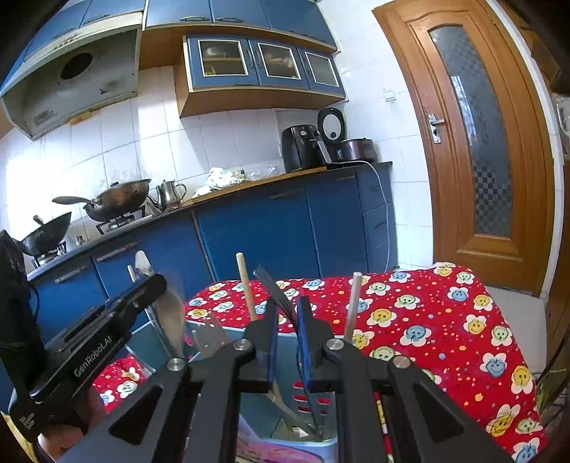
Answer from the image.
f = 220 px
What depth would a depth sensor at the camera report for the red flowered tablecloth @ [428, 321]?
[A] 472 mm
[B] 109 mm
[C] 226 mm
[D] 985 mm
[C] 226 mm
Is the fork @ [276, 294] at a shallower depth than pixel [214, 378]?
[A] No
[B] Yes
[A] No
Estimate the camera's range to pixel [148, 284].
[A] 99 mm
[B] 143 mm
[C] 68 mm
[B] 143 mm
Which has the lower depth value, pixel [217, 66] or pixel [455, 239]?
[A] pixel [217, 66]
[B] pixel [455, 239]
[A] pixel [217, 66]
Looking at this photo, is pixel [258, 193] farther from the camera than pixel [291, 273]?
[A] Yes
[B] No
[B] No
